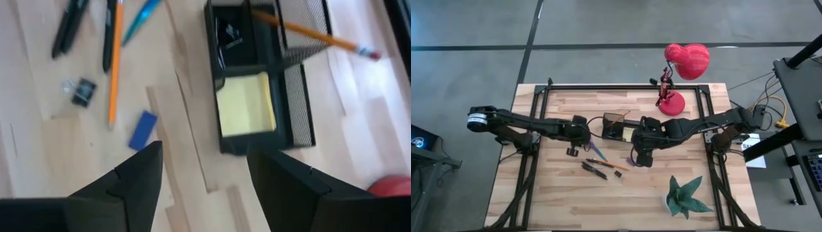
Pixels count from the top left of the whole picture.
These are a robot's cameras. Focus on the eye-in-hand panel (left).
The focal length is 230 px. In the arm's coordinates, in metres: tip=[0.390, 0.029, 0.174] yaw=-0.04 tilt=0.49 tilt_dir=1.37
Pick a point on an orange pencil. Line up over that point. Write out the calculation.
Orange pencil: at (314, 32)
Spot straight below the gripper: (184, 146)
Gap right in the image ≈ 0.130 m
Gap up in the image ≈ 0.120 m
Image right, in the arm's axes = (cos(yaw), sin(yaw)) = (cos(-0.04), sin(-0.04)) = (0.999, -0.040)
Image up, in the arm's axes = (-sin(yaw), cos(yaw)) = (0.040, 0.999)
Move = gap right · image right + gap up · image up = 0.130 · (0.999, -0.040) + 0.120 · (0.040, 0.999) = (0.135, 0.115) m
Target = tip + move = (0.390, 0.029) + (0.135, 0.115) = (0.525, 0.144) m
Distance to move = √(0.135² + 0.115²) = 0.177 m
Lined up already (within 0.02 m)? 0.177 ≥ 0.02, so no
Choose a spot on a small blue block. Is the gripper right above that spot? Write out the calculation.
Small blue block: at (143, 131)
Spot straight below the gripper: (184, 146)
Gap right in the image ≈ -0.051 m
Gap up in the image ≈ 0.019 m
Image right, in the arm's axes = (cos(yaw), sin(yaw)) = (cos(-0.04), sin(-0.04)) = (0.999, -0.040)
Image up, in the arm's axes = (-sin(yaw), cos(yaw)) = (0.040, 0.999)
Move = gap right · image right + gap up · image up = -0.051 · (0.999, -0.040) + 0.019 · (0.040, 0.999) = (-0.050, 0.021) m
Target = tip + move = (0.390, 0.029) + (-0.050, 0.021) = (0.340, 0.050) m
Distance to move = √((-0.050)² + 0.021²) = 0.054 m
Lined up (within 0.02 m)? 0.054 ≥ 0.02, so no
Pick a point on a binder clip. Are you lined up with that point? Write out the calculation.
Binder clip: at (82, 90)
Spot straight below the gripper: (184, 146)
Gap right in the image ≈ -0.127 m
Gap up in the image ≈ 0.067 m
Image right, in the arm's axes = (cos(yaw), sin(yaw)) = (cos(-0.04), sin(-0.04)) = (0.999, -0.040)
Image up, in the arm's axes = (-sin(yaw), cos(yaw)) = (0.040, 0.999)
Move = gap right · image right + gap up · image up = -0.127 · (0.999, -0.040) + 0.067 · (0.040, 0.999) = (-0.124, 0.072) m
Target = tip + move = (0.390, 0.029) + (-0.124, 0.072) = (0.266, 0.101) m
Distance to move = √((-0.124)² + 0.072²) = 0.143 m
Lined up (within 0.02 m)? 0.143 ≥ 0.02, so no
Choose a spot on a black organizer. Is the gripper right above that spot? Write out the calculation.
Black organizer: at (270, 54)
Spot straight below the gripper: (184, 146)
Gap right in the image ≈ 0.119 m
Gap up in the image ≈ 0.129 m
Image right, in the arm's axes = (cos(yaw), sin(yaw)) = (cos(-0.04), sin(-0.04)) = (0.999, -0.040)
Image up, in the arm's axes = (-sin(yaw), cos(yaw)) = (0.040, 0.999)
Move = gap right · image right + gap up · image up = 0.119 · (0.999, -0.040) + 0.129 · (0.040, 0.999) = (0.124, 0.124) m
Target = tip + move = (0.390, 0.029) + (0.124, 0.124) = (0.514, 0.153) m
Distance to move = √(0.124² + 0.124²) = 0.175 m
Lined up (within 0.02 m)? 0.175 ≥ 0.02, so no
